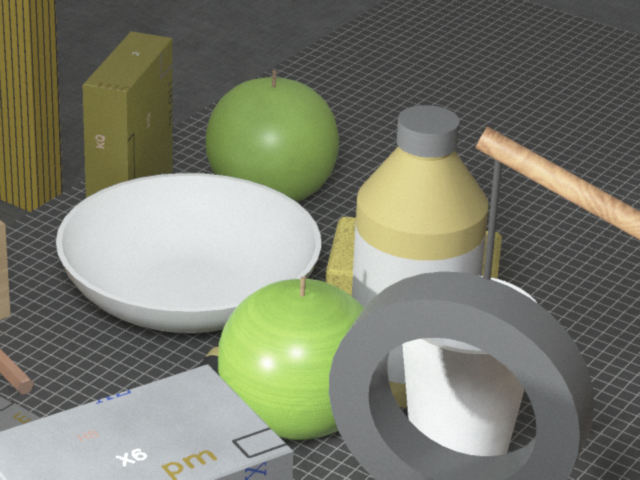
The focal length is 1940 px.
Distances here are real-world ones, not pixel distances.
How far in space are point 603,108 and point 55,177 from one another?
1179 mm

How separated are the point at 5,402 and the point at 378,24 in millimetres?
545

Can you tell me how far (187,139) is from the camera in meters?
1.237

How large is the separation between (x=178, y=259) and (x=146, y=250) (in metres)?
0.019

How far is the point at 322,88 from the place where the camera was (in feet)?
4.279

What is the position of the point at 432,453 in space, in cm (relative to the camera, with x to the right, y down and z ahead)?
(5.0, 9.6, 86.8)

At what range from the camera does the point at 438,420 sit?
3.064 feet

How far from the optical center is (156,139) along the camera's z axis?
1.158m

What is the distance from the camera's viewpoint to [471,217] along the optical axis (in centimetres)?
95.4

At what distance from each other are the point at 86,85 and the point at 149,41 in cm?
6.6

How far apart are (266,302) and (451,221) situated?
99 millimetres

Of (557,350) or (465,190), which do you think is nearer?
(557,350)

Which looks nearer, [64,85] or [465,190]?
[465,190]

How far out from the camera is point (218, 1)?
290.8cm

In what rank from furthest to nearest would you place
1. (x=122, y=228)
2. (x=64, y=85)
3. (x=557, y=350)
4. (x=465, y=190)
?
1. (x=64, y=85)
2. (x=122, y=228)
3. (x=465, y=190)
4. (x=557, y=350)

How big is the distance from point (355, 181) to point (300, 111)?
0.085 metres

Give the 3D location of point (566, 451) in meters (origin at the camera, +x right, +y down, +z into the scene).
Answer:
(0.104, 0.089, 0.820)

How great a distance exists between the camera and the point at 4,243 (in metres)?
1.033

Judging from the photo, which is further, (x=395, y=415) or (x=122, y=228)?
(x=122, y=228)

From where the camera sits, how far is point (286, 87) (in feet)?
3.749

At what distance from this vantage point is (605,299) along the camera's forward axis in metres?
1.094

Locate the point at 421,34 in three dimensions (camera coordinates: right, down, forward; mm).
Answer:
(72, -146, 1382)

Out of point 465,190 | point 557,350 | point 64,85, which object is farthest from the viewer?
point 64,85
